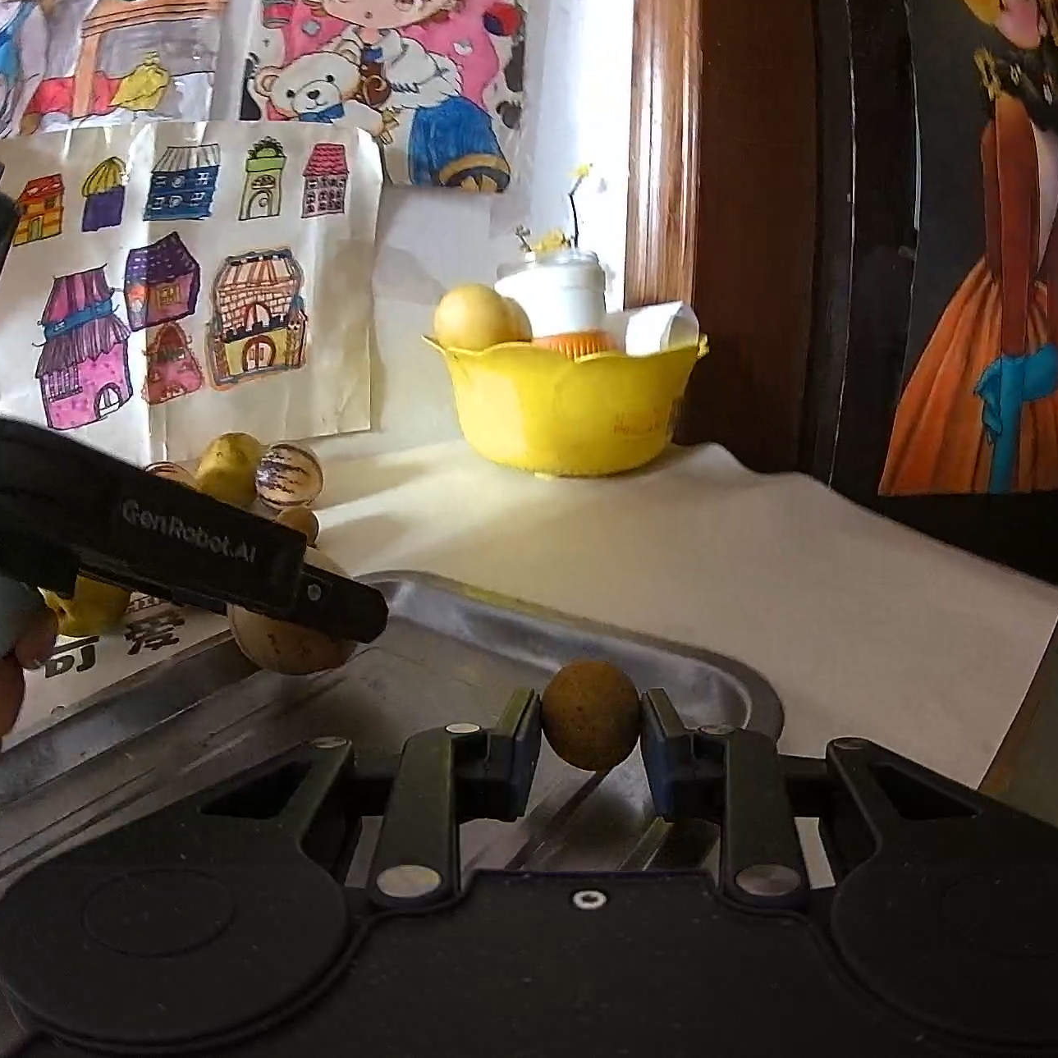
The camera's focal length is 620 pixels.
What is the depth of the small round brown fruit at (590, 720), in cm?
13.4
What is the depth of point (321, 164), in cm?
36.7
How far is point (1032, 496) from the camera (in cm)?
84.6
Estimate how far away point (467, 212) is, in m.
0.47
